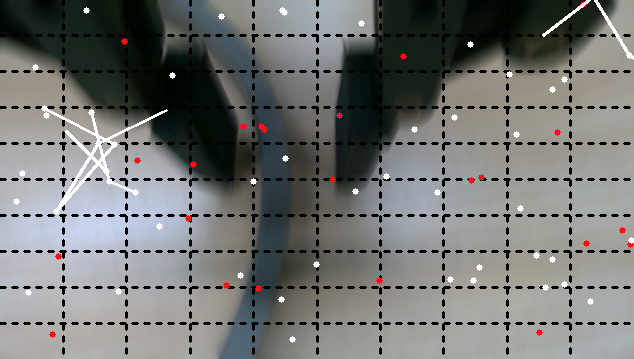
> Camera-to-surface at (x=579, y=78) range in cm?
12.8 cm
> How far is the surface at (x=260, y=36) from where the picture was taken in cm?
13.3 cm
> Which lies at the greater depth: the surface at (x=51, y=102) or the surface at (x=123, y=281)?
the surface at (x=51, y=102)
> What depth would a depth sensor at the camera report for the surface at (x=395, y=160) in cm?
11.0 cm
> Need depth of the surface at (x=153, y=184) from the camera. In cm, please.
10.3 cm
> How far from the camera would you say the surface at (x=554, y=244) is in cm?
9.8 cm
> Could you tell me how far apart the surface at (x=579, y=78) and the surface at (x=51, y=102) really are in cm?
20.2 cm
